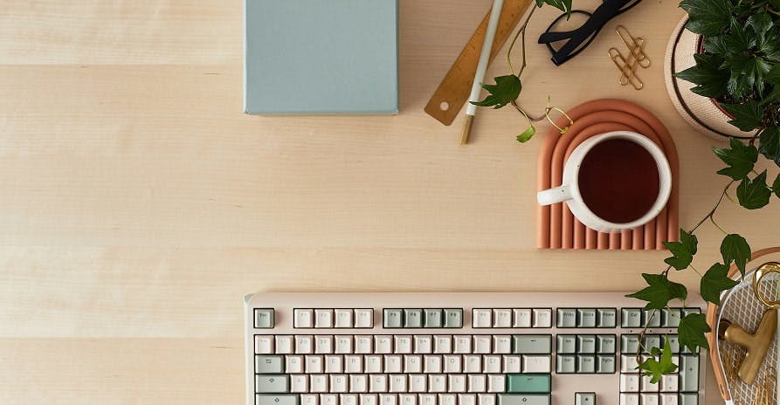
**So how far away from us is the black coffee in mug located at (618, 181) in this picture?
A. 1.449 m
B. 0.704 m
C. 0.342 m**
B.

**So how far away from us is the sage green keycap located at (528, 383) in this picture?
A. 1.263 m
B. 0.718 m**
B.

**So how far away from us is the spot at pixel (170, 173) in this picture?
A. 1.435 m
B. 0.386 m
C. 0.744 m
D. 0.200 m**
C.

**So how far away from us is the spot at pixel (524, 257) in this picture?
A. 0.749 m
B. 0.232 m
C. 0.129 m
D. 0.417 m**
A.

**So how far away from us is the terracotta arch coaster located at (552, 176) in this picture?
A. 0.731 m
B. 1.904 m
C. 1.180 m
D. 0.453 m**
A.

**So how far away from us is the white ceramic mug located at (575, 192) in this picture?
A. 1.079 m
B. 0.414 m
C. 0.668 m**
C.

